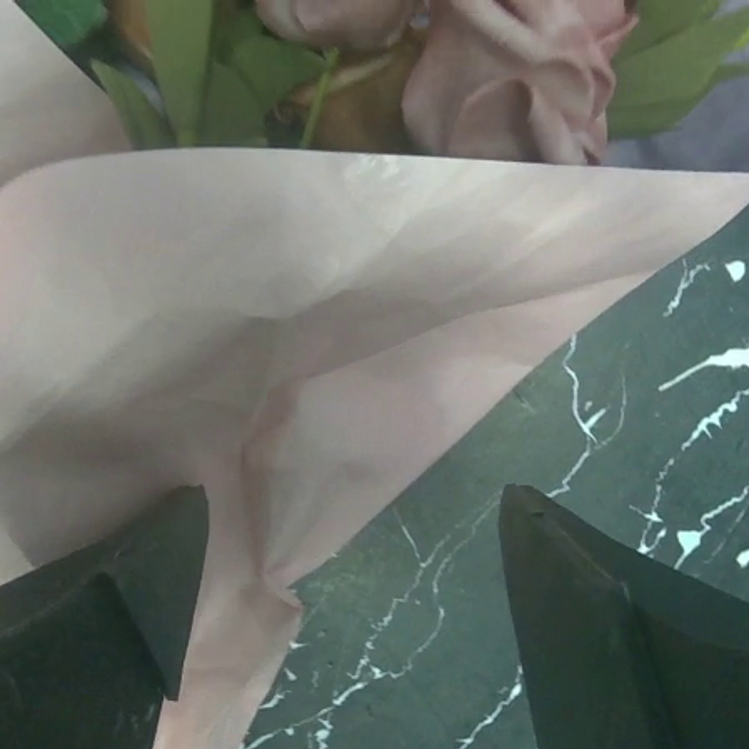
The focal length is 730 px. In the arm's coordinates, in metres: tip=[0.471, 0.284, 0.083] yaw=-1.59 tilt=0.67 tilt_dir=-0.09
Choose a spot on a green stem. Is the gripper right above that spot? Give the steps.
Green stem: at (332, 54)
Going straight down, the gripper lands at: (349, 482)
Error right in the image ≈ -0.004 m
Error up in the image ≈ 0.084 m
Image right, in the arm's axes = (cos(yaw), sin(yaw)) = (cos(-1.59), sin(-1.59)) = (-0.019, -1.000)
Image up, in the arm's axes = (-sin(yaw), cos(yaw)) = (1.000, -0.019)
Move = error right × image right + error up × image up = -0.004 × (-0.019, -1.000) + 0.084 × (1.000, -0.019) = (0.084, 0.002) m
Goal = tip + move = (0.471, 0.284) + (0.084, 0.002) = (0.555, 0.286) m
Length of the move = √(0.084² + 0.002²) = 0.084 m
Lined up (within 0.02 m)? 0.084 ≥ 0.02, so no
